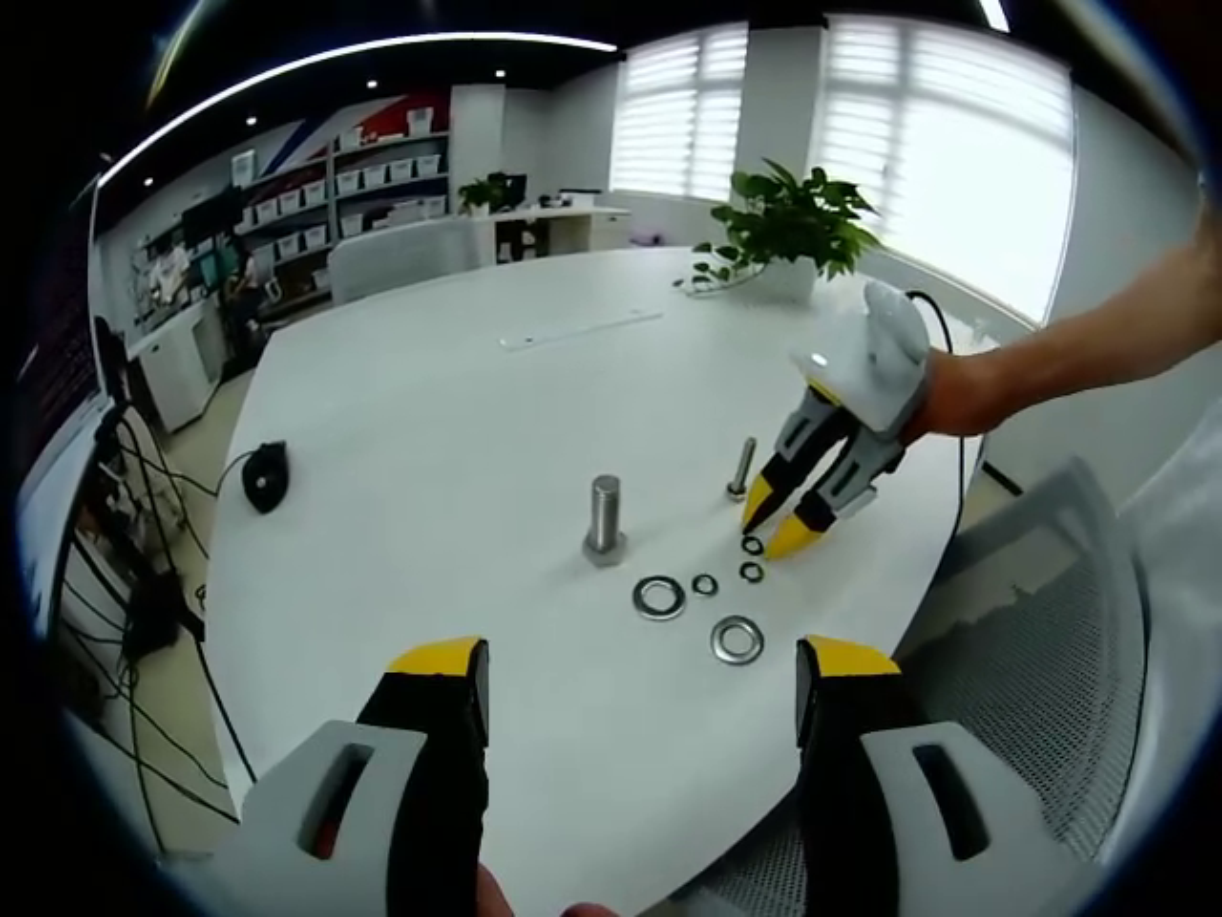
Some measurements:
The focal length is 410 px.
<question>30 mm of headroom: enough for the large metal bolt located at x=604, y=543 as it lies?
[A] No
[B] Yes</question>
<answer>[A] No</answer>
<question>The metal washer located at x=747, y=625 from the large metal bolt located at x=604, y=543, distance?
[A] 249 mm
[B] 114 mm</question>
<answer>[B] 114 mm</answer>
